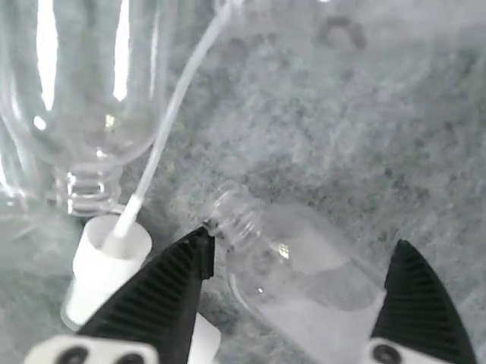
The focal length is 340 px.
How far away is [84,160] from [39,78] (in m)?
0.03

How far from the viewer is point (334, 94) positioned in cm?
12.0

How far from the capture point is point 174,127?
122mm

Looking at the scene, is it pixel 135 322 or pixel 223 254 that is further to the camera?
pixel 223 254

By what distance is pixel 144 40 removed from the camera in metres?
0.11

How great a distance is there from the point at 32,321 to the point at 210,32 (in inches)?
5.42

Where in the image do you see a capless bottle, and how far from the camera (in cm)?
(304, 291), 14.5 cm

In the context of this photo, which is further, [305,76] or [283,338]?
[283,338]

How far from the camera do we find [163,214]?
0.13 meters

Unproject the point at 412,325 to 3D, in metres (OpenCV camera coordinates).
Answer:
(0.039, 0.035, 0.083)

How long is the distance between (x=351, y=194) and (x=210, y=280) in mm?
68

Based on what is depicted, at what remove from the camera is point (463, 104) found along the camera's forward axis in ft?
0.40

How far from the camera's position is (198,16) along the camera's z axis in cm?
11.0

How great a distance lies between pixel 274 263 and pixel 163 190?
5.4cm

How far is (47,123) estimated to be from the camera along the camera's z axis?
0.387ft

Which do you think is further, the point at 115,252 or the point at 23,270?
the point at 23,270

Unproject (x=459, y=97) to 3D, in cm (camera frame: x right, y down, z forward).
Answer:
(7.4, -3.0, 12.2)

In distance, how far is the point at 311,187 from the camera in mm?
132
